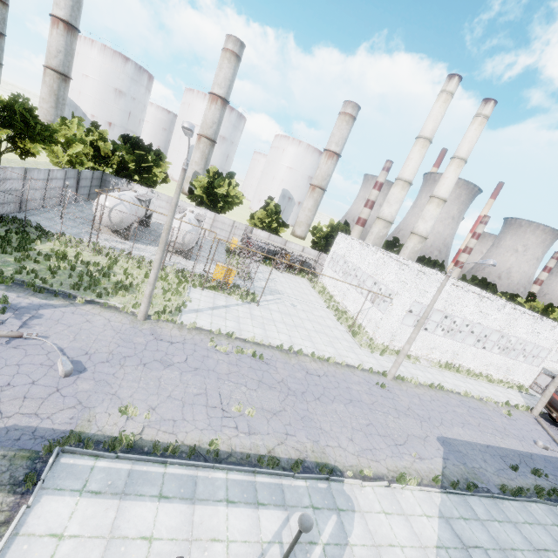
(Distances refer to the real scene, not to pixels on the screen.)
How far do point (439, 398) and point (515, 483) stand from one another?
21.2 feet

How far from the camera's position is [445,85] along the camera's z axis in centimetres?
3862

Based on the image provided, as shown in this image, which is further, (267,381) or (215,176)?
(215,176)

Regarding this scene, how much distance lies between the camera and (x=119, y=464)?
8398mm

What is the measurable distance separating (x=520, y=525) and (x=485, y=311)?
19592 millimetres

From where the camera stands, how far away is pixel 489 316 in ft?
91.1

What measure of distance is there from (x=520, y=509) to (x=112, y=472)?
705 inches

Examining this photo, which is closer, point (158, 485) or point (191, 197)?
point (158, 485)

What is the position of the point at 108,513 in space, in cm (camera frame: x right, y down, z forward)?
(-441, 608, 722)

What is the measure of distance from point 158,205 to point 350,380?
34621 millimetres

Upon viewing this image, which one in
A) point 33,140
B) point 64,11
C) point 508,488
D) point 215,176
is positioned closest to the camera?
point 508,488

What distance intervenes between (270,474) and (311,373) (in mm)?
7646

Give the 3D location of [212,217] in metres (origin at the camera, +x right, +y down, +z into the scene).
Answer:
(-9.79, -9.03, 40.97)

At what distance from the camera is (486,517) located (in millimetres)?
11945

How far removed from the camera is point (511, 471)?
15.8m

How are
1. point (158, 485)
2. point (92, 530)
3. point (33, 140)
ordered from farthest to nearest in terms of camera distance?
point (33, 140), point (158, 485), point (92, 530)

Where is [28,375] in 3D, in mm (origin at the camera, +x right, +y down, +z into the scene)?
(-8942, 3437, 9953)

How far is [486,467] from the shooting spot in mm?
15203

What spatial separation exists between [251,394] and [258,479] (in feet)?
13.6

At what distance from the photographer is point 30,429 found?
835cm

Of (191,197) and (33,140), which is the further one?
(191,197)

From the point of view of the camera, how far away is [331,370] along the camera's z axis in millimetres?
18594

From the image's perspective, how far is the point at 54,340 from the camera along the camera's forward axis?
1191 cm
